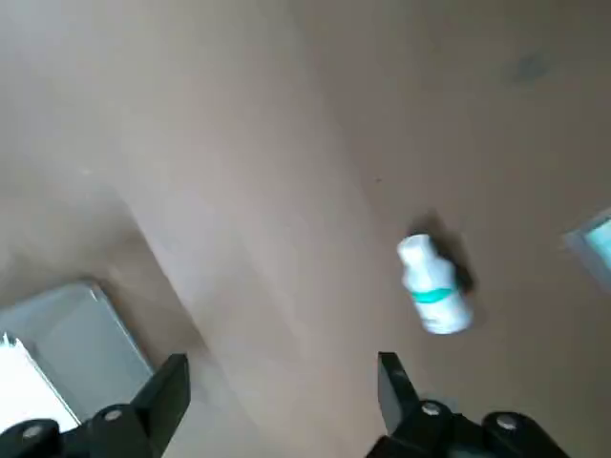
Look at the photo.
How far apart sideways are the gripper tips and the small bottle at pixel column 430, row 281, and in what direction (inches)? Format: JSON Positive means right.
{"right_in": 5.0}

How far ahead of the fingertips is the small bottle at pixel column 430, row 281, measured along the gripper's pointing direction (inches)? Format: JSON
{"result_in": 7.9}

